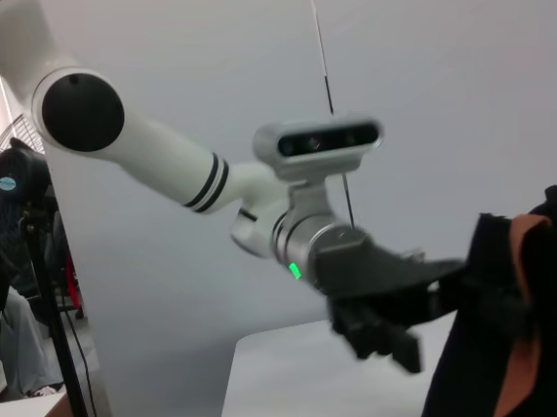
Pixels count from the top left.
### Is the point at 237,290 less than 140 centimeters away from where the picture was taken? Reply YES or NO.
YES.

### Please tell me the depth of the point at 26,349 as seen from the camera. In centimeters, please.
Maybe 256.2 centimeters.

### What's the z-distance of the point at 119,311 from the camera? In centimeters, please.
Roughly 83.0 centimeters.

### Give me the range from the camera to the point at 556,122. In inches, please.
Roughly 32.0 inches from the viewpoint.

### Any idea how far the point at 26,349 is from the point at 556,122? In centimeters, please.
239.4 centimeters

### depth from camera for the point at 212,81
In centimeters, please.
Approximately 79.6 centimeters.

